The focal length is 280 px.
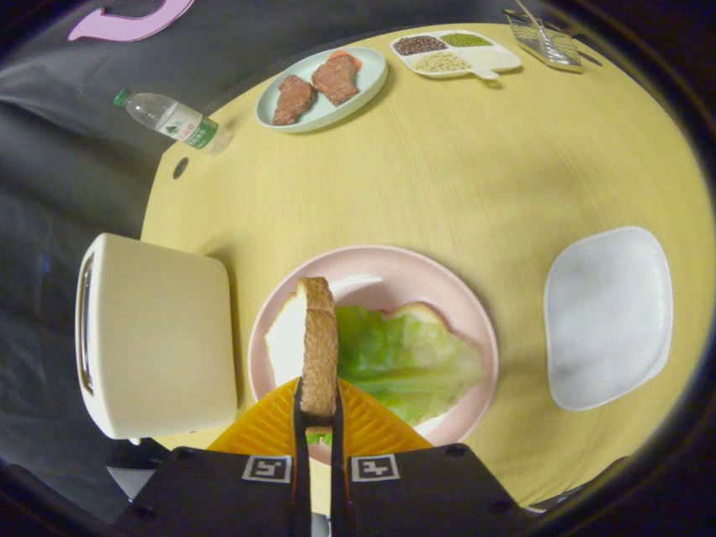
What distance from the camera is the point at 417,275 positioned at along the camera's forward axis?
0.204 m

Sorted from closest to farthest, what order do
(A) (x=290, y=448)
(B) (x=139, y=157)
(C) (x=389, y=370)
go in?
(A) (x=290, y=448) < (C) (x=389, y=370) < (B) (x=139, y=157)

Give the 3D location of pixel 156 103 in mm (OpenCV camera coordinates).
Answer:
(-280, -287, 249)

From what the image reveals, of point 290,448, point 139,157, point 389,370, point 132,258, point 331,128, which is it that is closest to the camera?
point 290,448

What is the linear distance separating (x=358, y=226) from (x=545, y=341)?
7.78 inches

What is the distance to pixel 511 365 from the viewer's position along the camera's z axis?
6.74 inches

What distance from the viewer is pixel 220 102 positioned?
0.528 meters

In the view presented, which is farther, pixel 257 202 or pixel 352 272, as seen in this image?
pixel 257 202

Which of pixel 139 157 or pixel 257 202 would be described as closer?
pixel 257 202

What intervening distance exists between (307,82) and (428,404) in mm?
472

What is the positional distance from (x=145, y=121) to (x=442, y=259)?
46.2 cm

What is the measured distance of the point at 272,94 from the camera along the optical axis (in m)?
0.348

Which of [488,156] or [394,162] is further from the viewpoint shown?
[394,162]

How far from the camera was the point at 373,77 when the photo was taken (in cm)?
28.2

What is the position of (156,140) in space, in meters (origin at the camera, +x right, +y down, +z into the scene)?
(-0.554, -0.433, 0.545)

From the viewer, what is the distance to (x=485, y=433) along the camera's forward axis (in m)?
0.163

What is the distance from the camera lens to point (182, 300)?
23.6cm

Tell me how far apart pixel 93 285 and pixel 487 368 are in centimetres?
31.4

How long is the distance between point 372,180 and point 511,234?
0.142 metres

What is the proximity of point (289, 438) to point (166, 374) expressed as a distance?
19.0cm

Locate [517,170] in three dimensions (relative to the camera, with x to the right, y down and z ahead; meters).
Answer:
(0.143, -0.098, 0.199)

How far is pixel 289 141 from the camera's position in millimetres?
329

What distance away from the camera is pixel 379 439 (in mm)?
82
